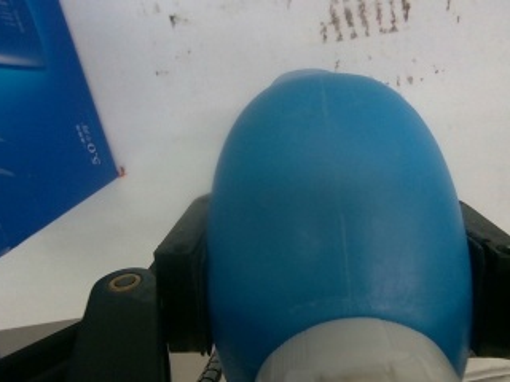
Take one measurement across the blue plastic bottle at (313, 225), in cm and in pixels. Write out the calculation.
Physical size ≈ 5.9 cm
Edges: (208, 227), (463, 223)
Size in the image = sqrt((463 - 208)^2 + (227 - 223)^2) = 255 px
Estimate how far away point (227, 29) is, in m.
0.27
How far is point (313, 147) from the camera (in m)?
0.07
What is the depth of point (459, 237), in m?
0.08
